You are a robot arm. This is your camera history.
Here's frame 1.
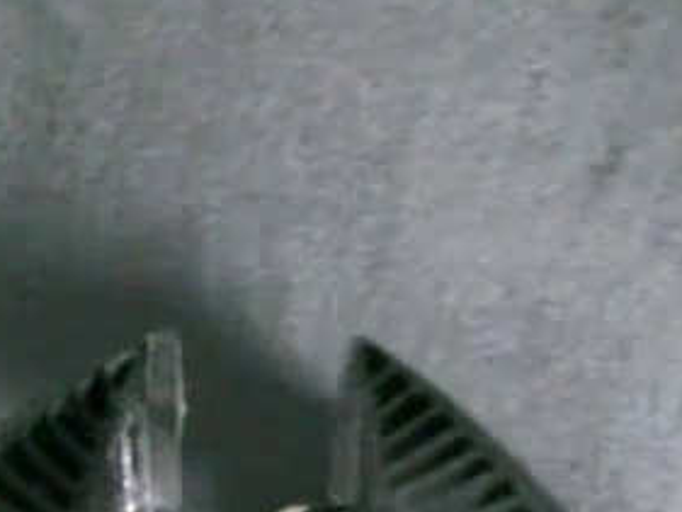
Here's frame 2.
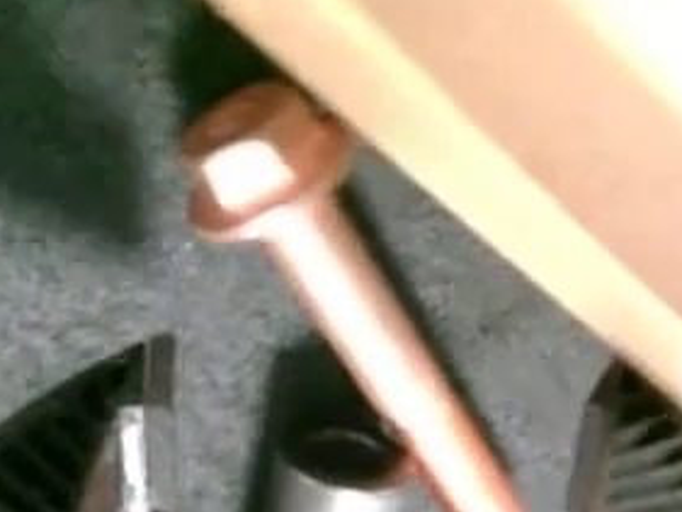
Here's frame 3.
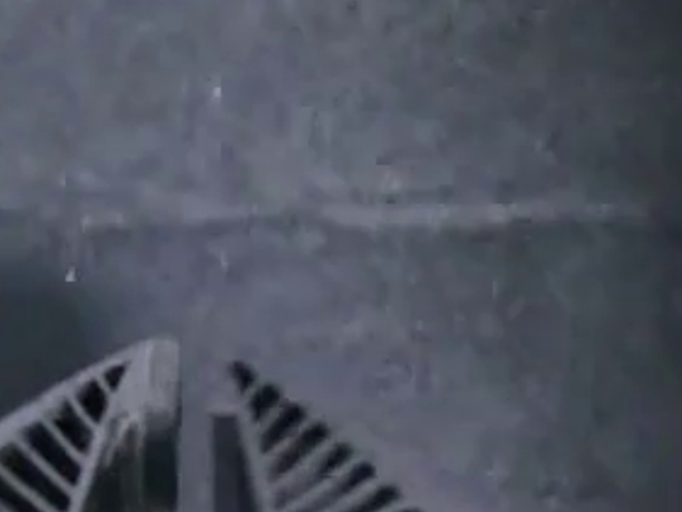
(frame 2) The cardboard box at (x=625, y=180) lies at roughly 131 millimeters from the camera.
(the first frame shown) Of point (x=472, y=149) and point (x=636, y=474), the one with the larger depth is point (x=636, y=474).
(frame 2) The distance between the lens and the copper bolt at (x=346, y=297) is 120 millimeters.
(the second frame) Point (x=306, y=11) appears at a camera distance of 92 millimeters.
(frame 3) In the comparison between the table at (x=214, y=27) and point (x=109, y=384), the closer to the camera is point (x=109, y=384).
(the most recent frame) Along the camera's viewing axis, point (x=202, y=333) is 155 millimeters out.
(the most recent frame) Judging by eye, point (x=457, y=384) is 159 millimeters from the camera.
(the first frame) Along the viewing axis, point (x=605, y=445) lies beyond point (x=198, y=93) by 46 millimeters.
